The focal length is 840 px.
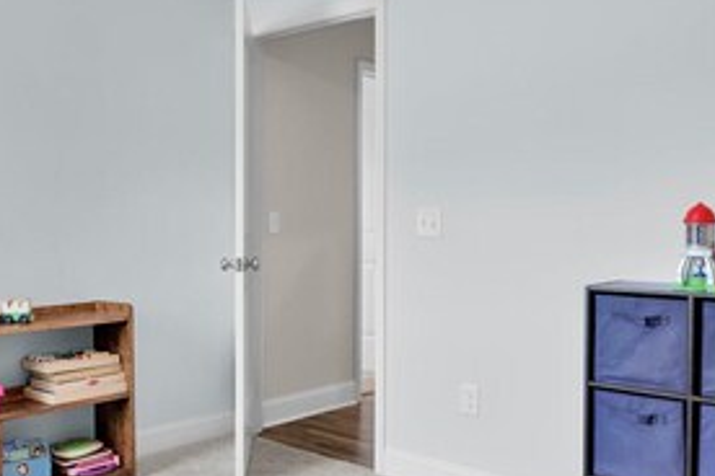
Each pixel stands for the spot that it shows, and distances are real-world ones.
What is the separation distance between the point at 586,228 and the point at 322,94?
206 centimetres

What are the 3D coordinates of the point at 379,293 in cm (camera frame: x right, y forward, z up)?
(8, 362, -23)

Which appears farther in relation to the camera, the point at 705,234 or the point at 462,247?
the point at 462,247

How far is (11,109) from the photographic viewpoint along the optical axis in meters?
3.21

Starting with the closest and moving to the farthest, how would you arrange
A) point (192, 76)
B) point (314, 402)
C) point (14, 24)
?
1. point (14, 24)
2. point (192, 76)
3. point (314, 402)

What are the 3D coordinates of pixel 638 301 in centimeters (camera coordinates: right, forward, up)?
(81, 263, -19)

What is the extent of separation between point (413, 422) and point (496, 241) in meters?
0.85

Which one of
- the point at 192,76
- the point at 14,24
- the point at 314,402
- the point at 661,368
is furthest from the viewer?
the point at 314,402

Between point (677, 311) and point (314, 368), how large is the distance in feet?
8.33

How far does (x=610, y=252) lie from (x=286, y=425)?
83.6 inches

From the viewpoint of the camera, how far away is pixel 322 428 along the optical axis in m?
4.41

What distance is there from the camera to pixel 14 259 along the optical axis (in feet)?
10.6

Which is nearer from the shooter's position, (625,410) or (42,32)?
(625,410)

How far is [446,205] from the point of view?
11.2ft

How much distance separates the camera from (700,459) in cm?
254

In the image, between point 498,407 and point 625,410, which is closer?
point 625,410

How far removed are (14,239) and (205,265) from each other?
41.4 inches

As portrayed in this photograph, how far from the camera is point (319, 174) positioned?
4702 mm

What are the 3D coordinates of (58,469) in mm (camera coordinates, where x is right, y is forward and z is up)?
(-1216, 3281, -939)

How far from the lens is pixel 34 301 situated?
131 inches

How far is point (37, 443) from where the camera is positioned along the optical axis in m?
3.21

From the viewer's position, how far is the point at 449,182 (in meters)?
3.42

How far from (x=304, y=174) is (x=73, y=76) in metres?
1.50
